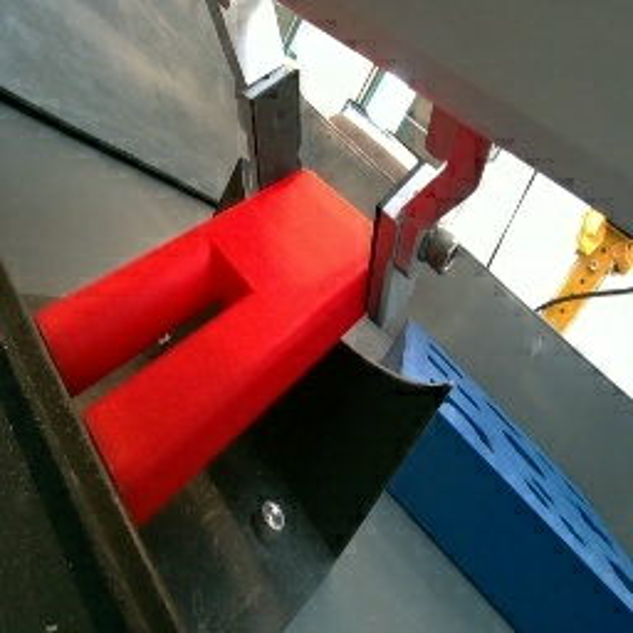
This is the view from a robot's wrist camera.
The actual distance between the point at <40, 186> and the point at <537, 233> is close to 1.757 meters.
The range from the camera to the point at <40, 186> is 0.208 meters.
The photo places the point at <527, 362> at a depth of 0.508 meters.
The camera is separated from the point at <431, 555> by 0.218 meters.
